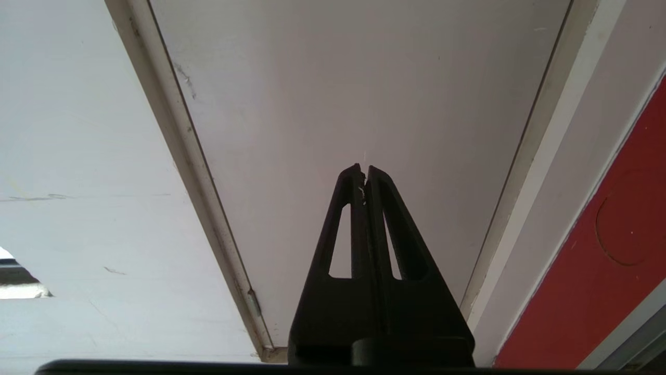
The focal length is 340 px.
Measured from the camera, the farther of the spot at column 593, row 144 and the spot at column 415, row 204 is the spot at column 415, row 204.
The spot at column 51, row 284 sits 72.7 cm from the camera.
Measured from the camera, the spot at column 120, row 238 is 62.6 cm away.
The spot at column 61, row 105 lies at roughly 45.1 cm from the camera.
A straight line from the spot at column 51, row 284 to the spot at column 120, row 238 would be 26.5 cm long.
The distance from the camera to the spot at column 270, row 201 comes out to 59.9 cm.
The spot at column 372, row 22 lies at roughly 41.0 cm from the camera.
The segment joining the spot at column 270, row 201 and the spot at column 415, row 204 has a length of 25.9 cm.
